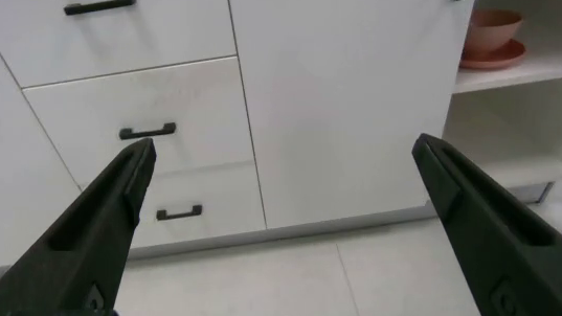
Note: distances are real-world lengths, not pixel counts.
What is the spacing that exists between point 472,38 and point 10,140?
0.91 meters

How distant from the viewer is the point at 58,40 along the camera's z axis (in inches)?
20.65

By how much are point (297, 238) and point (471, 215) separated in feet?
2.63

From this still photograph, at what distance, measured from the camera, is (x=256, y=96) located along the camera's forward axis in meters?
0.60

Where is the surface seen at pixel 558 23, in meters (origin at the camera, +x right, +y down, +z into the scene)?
(0.634, -0.307, 0.832)

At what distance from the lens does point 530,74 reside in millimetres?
680

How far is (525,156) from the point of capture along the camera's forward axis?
2.941ft

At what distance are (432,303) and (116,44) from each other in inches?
30.74

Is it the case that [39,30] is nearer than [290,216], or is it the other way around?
[39,30]

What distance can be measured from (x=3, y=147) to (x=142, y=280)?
1.382 feet

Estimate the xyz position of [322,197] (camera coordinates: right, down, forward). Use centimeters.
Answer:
(9.1, 8.6, 74.8)

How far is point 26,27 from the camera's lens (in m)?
0.51

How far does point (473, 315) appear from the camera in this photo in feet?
2.32

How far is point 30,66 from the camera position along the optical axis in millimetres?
543

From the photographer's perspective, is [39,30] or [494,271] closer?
[494,271]

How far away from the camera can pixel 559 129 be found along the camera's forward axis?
85.6 centimetres

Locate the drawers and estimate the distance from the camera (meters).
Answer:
(138, 91), 0.578 meters

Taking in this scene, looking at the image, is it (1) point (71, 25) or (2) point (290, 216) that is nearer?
(1) point (71, 25)
